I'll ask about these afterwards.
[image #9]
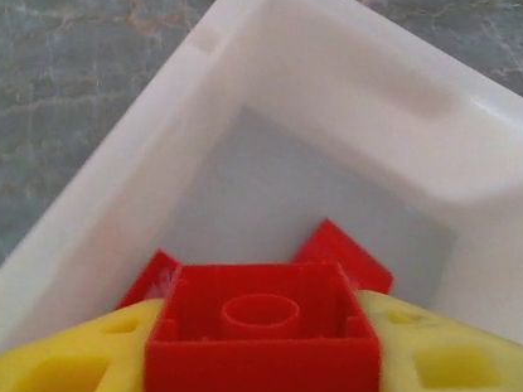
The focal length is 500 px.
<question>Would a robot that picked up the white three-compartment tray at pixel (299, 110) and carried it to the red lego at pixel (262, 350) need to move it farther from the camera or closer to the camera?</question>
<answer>Closer</answer>
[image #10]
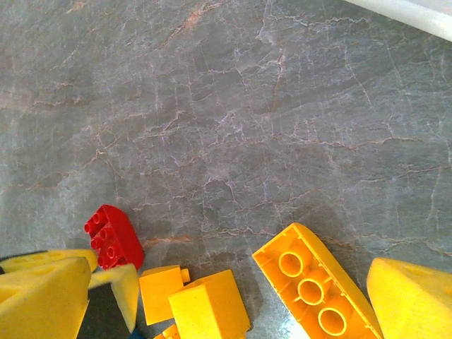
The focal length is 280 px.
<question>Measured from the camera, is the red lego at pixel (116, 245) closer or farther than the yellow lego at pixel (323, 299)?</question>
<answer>Farther</answer>
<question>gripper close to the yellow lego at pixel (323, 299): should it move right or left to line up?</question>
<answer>Right</answer>
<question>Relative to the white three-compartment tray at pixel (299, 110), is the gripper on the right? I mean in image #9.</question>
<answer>No</answer>
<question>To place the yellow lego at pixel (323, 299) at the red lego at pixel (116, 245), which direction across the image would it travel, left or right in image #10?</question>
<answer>Left</answer>
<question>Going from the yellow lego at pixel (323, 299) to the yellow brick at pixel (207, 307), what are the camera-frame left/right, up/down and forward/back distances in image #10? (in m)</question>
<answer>0.061 metres left, 0.014 metres down, 0.019 metres forward</answer>
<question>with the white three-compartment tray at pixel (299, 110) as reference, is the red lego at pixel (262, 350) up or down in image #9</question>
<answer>Down</answer>
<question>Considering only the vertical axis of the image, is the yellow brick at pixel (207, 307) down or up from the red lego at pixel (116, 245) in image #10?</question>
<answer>Down</answer>
